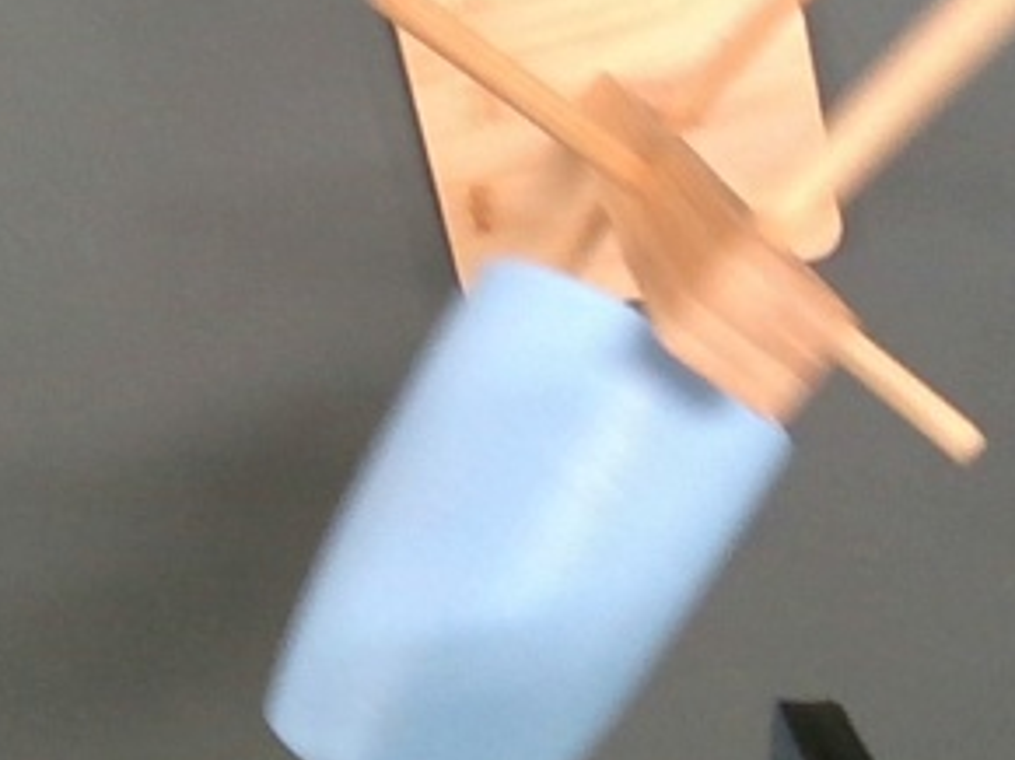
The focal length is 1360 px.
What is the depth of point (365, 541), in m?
0.273
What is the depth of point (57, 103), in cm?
57.4
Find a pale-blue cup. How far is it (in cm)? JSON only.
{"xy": [554, 492], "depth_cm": 25.2}
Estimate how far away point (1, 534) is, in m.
0.618
